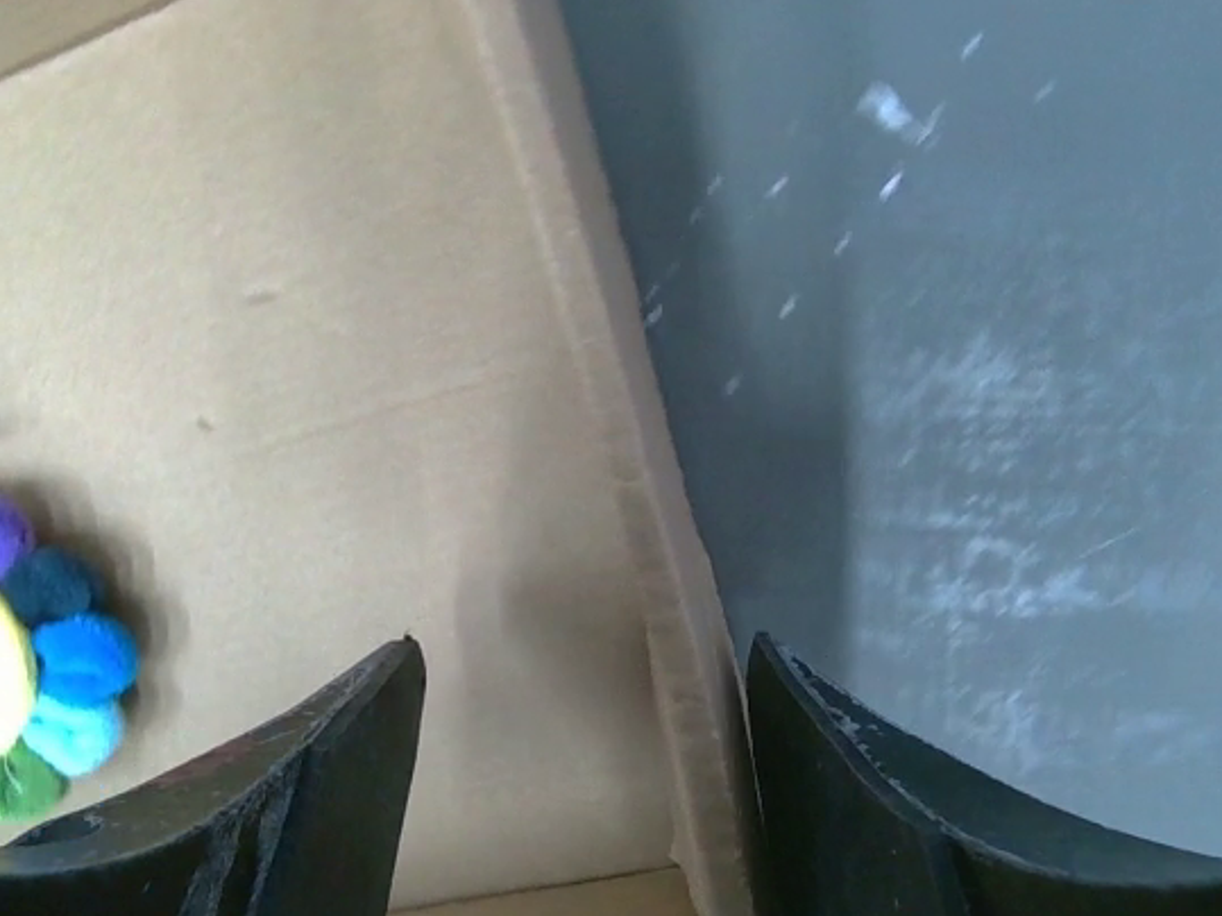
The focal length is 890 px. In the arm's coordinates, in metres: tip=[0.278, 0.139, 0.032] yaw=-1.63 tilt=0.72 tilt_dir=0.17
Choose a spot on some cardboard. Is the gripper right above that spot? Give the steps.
Cardboard: at (261, 270)
Going straight down, the gripper lands at: (601, 636)
Gap right in the picture ≈ -0.064 m
Gap up in the picture ≈ 0.065 m
Picture right, in the arm's axes = (cos(yaw), sin(yaw)) = (cos(-1.63), sin(-1.63)) = (-0.059, -0.998)
Picture up, in the arm's axes = (-sin(yaw), cos(yaw)) = (0.998, -0.059)
Move = gap right · picture right + gap up · picture up = -0.064 · (-0.059, -0.998) + 0.065 · (0.998, -0.059) = (0.069, 0.060) m
Target = tip + move = (0.278, 0.139) + (0.069, 0.060) = (0.347, 0.199) m
Distance to move = √(0.069² + 0.060²) = 0.091 m
Lined up (within 0.02 m)? 0.091 ≥ 0.02, so no
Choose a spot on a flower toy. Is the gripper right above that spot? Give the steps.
Flower toy: at (10, 672)
Going straight down, the gripper lands at: (601, 636)
Gap right in the picture ≈ -0.108 m
Gap up in the picture ≈ -0.008 m
Picture right, in the arm's axes = (cos(yaw), sin(yaw)) = (cos(-1.63), sin(-1.63)) = (-0.059, -0.998)
Picture up, in the arm's axes = (-sin(yaw), cos(yaw)) = (0.998, -0.059)
Move = gap right · picture right + gap up · picture up = -0.108 · (-0.059, -0.998) + (-0.008) · (0.998, -0.059) = (-0.002, 0.108) m
Target = tip + move = (0.278, 0.139) + (-0.002, 0.108) = (0.276, 0.247) m
Distance to move = √((-0.002)² + 0.108²) = 0.108 m
Lined up (within 0.02 m)? 0.108 ≥ 0.02, so no
